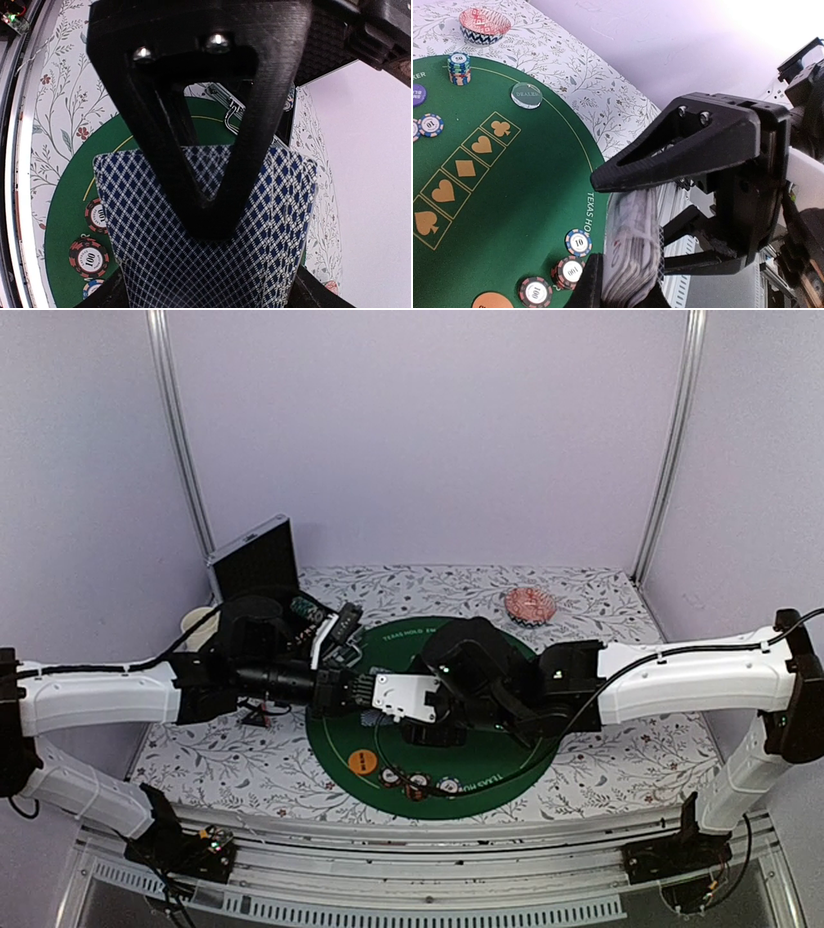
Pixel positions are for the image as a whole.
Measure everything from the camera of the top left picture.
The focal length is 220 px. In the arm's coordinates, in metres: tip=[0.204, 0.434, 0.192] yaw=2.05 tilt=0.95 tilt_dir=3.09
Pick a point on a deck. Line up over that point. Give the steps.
Deck: at (161, 257)
Where the gripper would land: (209, 264)
Gap right in the picture: about -0.026 m
Gap up in the picture: about 0.006 m
Picture right, in the arm's axes = (cos(yaw), sin(yaw)) = (cos(2.05), sin(2.05)) = (-0.461, 0.887)
Picture up, in the arm's axes = (-sin(yaw), cos(yaw)) = (-0.887, -0.461)
Move = gap right * picture right + gap up * picture up = -0.026 * (-0.461, 0.887) + 0.006 * (-0.887, -0.461) = (0.007, -0.026) m
New position = tip + move = (0.204, 0.434) + (0.007, -0.026) = (0.211, 0.408) m
Distance to move = sqrt(0.007^2 + (-0.026)^2) = 0.027 m
Lined up to begin with (within 0.02 m)? 0.027 >= 0.02, so no
